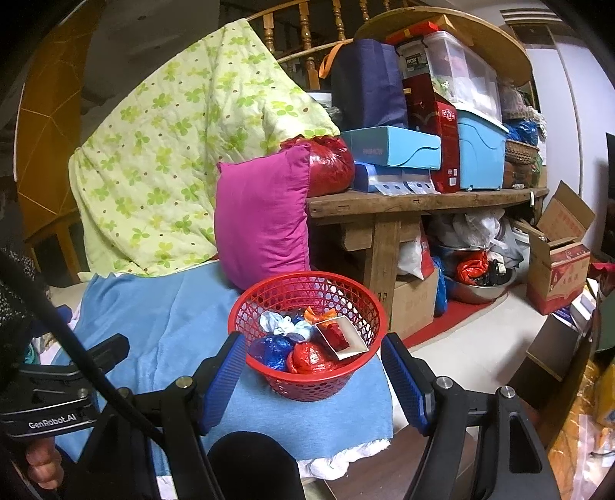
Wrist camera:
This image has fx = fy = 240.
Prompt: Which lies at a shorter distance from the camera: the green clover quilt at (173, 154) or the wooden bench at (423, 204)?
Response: The wooden bench.

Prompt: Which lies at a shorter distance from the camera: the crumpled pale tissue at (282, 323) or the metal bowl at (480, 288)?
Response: The crumpled pale tissue.

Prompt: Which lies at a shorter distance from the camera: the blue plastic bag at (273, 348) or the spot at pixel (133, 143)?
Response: The blue plastic bag at (273, 348).

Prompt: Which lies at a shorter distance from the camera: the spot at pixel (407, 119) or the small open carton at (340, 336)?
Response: The small open carton at (340, 336).

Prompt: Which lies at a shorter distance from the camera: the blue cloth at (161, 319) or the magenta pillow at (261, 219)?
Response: The magenta pillow.

